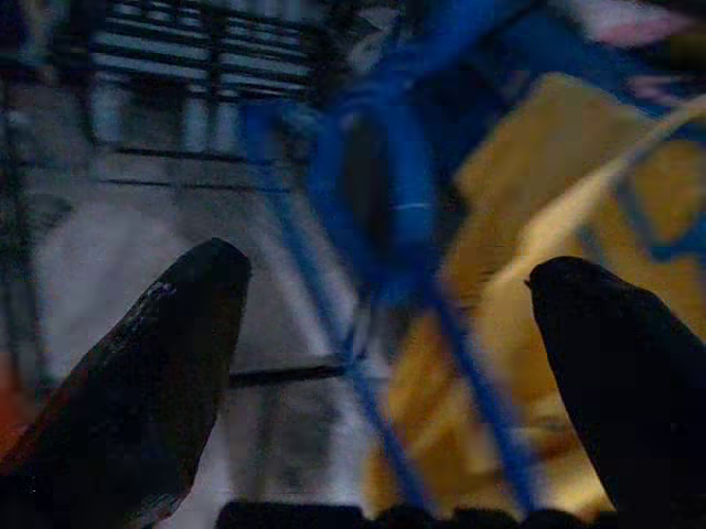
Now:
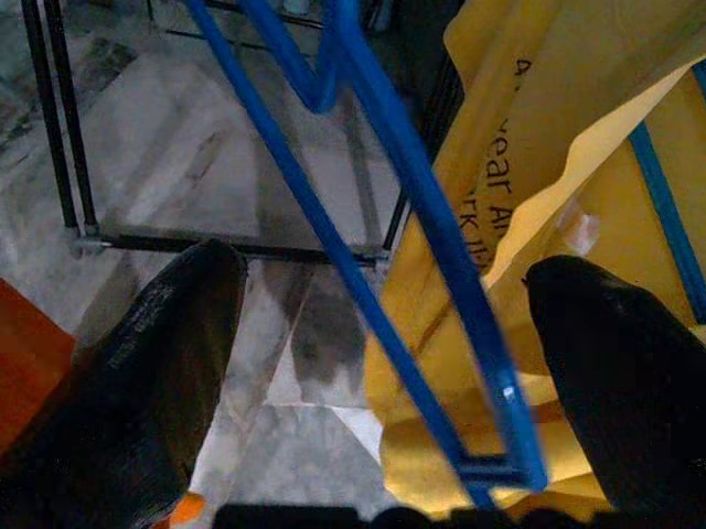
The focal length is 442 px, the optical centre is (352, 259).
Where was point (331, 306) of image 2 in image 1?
[304, 422]
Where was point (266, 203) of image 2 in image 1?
hidden
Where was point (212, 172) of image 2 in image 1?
hidden
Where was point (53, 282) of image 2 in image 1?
hidden
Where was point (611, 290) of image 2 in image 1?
on the gripper
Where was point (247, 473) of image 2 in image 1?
out of view
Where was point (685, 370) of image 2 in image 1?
on the gripper
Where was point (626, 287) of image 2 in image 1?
on the gripper
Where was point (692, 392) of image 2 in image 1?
on the gripper
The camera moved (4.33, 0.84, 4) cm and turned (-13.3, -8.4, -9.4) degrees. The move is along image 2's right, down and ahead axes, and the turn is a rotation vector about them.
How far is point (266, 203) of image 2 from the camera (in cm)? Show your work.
In image 1: hidden, so can't triangulate
Depth ≈ 90.8 cm
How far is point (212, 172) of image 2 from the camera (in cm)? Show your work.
In image 1: hidden, so can't triangulate
Depth ≈ 91.0 cm
